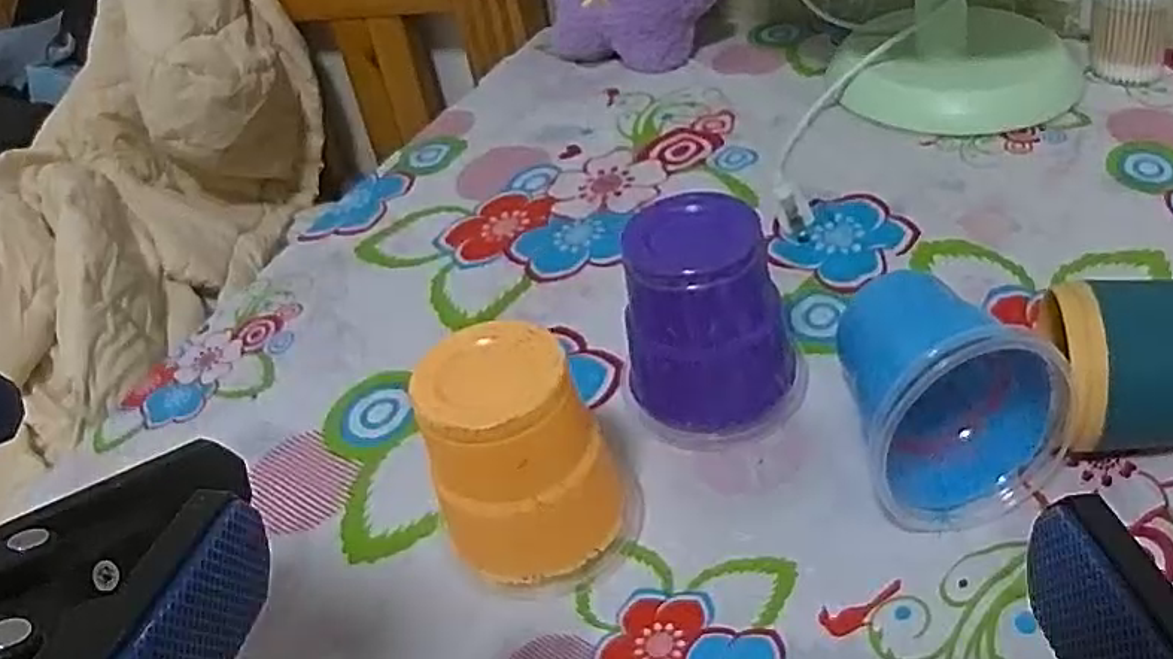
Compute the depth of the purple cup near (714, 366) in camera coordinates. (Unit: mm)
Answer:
337 millimeters
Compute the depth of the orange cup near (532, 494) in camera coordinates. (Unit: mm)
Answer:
286 millimeters
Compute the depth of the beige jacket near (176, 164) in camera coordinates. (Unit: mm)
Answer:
789 millimeters
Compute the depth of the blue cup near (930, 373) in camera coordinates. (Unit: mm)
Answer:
269 millimeters
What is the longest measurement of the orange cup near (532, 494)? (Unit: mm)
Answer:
91 millimeters
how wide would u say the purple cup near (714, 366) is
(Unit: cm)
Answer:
5.8 centimeters
